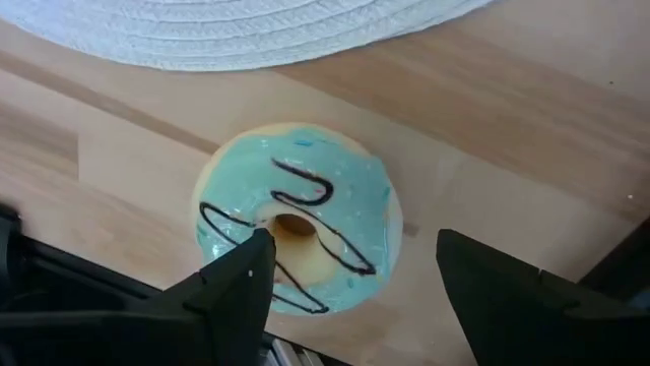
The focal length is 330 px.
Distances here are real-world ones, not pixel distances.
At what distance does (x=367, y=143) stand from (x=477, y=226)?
0.064 metres

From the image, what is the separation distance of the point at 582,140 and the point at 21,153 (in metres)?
0.253

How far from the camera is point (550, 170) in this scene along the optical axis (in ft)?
0.433

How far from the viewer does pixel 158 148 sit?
0.494ft

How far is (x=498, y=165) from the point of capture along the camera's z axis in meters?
0.134

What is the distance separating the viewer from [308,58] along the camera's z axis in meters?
0.123

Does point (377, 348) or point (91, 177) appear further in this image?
point (377, 348)

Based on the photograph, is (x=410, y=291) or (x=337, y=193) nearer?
(x=337, y=193)

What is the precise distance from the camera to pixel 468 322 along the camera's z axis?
0.087 m

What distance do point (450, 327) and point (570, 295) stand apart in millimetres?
135

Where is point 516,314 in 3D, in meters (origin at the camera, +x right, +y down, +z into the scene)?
(0.040, 0.028, 0.069)

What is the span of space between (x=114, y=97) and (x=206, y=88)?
44mm

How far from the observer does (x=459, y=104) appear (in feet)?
0.407

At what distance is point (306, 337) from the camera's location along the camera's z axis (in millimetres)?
202

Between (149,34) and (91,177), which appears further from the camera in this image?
(91,177)

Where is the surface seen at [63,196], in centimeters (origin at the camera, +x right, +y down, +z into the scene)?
(-13.9, 0.7, 17.3)

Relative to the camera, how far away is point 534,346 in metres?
0.064
